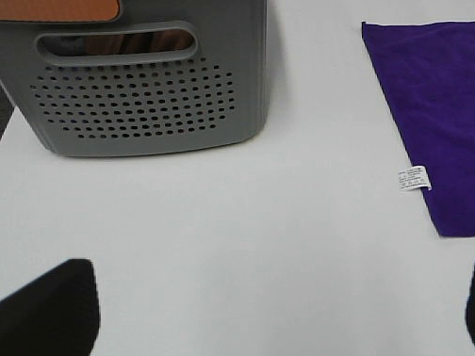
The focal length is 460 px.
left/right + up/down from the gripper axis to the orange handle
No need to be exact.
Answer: left 15 cm, up 6 cm
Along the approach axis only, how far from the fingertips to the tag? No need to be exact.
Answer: 32 cm
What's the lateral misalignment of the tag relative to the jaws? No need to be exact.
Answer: right 13 cm
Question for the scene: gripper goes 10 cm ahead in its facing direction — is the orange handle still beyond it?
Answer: yes
